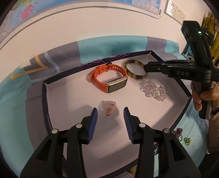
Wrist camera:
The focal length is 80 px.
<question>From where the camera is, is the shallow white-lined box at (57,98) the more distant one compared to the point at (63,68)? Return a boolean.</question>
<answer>False</answer>
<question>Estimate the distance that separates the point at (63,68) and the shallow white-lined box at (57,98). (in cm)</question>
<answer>About 10.5 cm.</answer>
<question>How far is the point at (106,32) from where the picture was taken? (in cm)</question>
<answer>About 20.6 cm.</answer>
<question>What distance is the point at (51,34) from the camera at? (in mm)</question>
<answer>About 134 mm.</answer>
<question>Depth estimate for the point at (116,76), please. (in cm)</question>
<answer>About 18.2 cm.</answer>
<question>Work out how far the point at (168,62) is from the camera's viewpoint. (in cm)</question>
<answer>About 15.7 cm.</answer>
